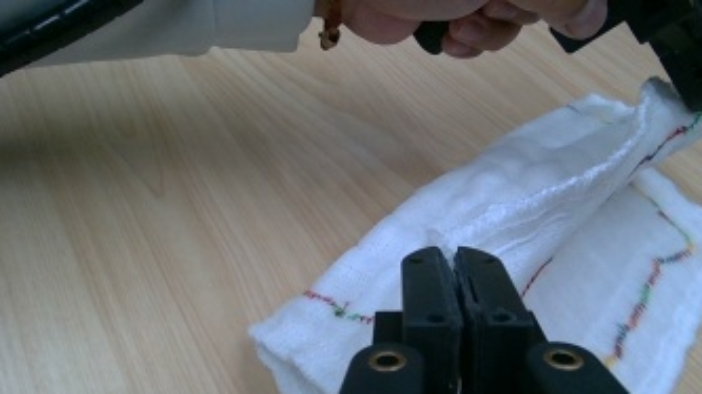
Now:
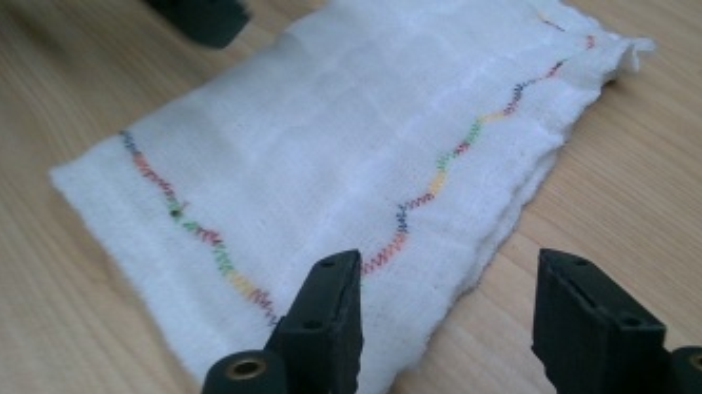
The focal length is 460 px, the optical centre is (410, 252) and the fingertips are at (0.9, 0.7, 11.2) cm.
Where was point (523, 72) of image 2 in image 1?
[657, 249]
